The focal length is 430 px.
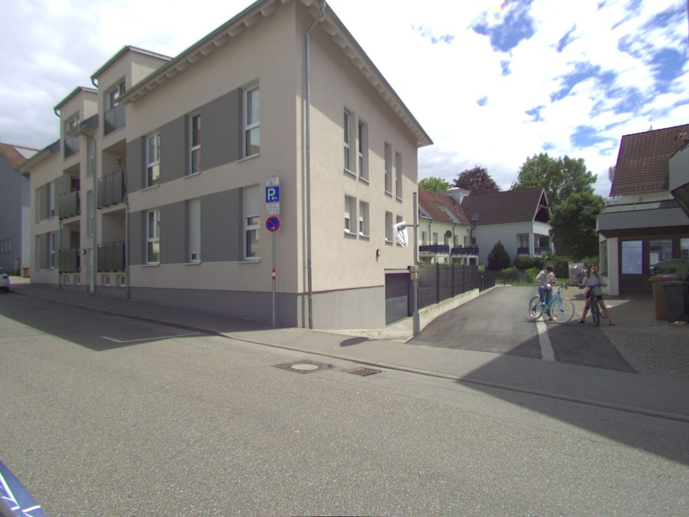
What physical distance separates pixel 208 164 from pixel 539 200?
1900 inches

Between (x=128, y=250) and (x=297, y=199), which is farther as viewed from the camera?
(x=128, y=250)

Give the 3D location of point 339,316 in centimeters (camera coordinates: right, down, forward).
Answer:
(-16, 173, 1319)

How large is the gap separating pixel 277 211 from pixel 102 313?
8160 mm

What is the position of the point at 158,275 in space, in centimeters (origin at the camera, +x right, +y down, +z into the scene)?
(-687, 62, 1578)

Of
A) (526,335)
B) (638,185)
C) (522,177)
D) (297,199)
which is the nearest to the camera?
(526,335)

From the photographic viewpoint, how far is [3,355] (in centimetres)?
738

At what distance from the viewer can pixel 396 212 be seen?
19229mm

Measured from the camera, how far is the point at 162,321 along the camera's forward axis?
39.4 ft

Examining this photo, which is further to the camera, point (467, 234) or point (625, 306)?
point (467, 234)

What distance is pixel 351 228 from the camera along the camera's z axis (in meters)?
14.7

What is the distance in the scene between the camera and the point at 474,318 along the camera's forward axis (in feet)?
36.0

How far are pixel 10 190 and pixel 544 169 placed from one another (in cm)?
7001

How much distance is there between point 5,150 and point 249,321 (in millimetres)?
46891

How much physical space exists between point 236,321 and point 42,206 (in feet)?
70.7

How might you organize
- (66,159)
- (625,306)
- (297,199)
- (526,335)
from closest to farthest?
(526,335) → (297,199) → (625,306) → (66,159)

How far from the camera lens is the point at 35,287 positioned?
2598 cm

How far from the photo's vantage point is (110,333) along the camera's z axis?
33.7ft

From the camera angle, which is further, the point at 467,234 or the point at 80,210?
the point at 467,234

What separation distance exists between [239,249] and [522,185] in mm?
65327

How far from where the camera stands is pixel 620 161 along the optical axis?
36.5 metres

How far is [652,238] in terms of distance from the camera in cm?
1850

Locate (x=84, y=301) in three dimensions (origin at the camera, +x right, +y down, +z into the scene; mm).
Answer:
(-10711, 1715, 17535)
